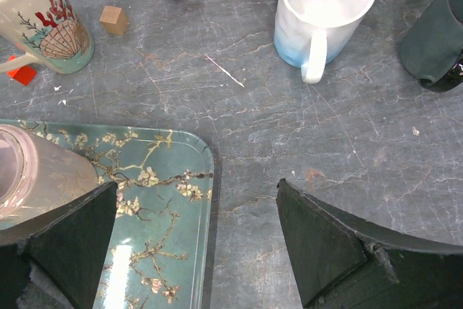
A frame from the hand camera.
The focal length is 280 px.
Query: Leave the rightmost of the two items and take the other. Which one gets taken, the dark handle or the mug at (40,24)?
Result: the mug
Query: If you covered the left half of this photo with your hand, would most of the mug still be visible?
Result: no
Query: In a NumPy image array indexed as img[row, col] with row 0 at the top, is the row index of the dark handle larger than that of the mug?
Result: yes
Query: If the gripper moved sideways into the dark handle, which side of the gripper, right or left, would lead into the contact, as the camera sees it?
Result: right
